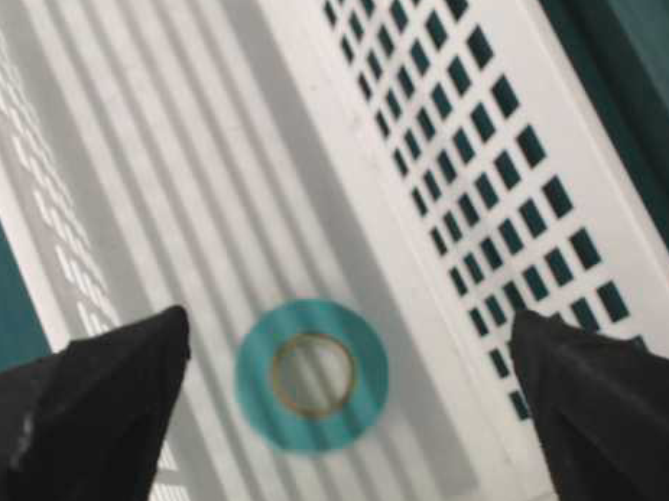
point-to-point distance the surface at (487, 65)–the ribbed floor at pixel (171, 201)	132 mm
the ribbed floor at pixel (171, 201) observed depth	340 mm
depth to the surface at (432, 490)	322 mm
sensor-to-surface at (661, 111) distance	354 mm
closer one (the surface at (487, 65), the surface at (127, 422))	The surface at (127, 422)
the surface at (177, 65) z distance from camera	356 mm
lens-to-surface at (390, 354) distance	334 mm
